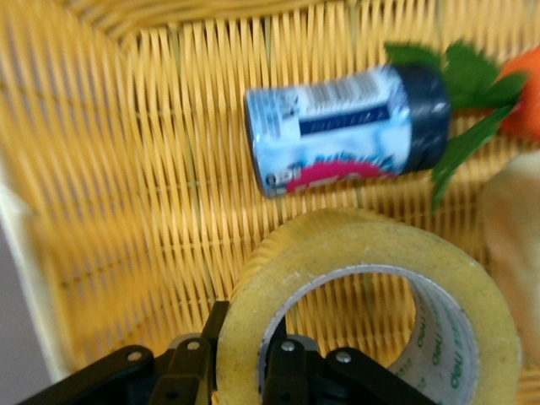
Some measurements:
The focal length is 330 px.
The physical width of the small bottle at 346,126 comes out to 4.0cm.
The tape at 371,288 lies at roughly 18.3cm from the camera.
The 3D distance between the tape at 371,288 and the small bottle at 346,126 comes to 10.1cm.
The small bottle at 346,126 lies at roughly 12.3cm from the camera.
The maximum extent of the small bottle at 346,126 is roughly 7.9cm.
